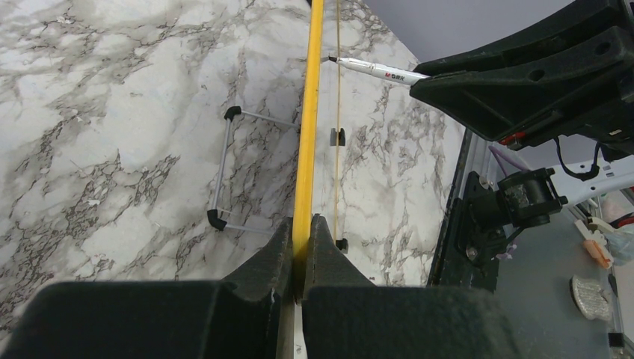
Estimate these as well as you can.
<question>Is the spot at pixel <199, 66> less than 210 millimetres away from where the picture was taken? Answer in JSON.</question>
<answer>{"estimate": false}</answer>
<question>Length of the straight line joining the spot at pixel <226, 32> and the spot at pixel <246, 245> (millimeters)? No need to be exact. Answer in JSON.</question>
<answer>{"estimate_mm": 299}</answer>
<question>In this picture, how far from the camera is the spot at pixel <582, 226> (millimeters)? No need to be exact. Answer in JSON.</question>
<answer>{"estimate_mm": 863}</answer>
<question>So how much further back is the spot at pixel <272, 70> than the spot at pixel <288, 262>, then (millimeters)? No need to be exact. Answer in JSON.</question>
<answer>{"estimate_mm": 382}</answer>
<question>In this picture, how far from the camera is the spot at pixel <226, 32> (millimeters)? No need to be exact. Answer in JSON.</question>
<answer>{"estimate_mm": 451}</answer>
